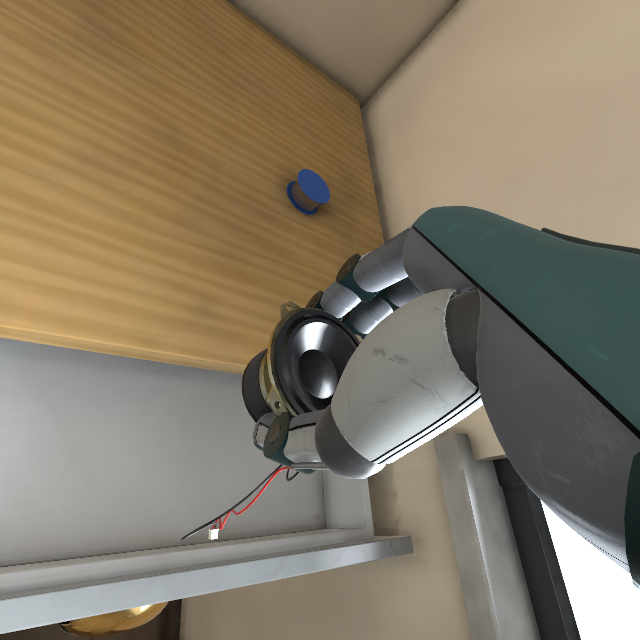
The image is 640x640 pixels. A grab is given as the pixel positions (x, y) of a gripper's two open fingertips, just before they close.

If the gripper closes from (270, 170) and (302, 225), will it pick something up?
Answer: No

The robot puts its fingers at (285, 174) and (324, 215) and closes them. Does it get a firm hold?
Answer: Yes

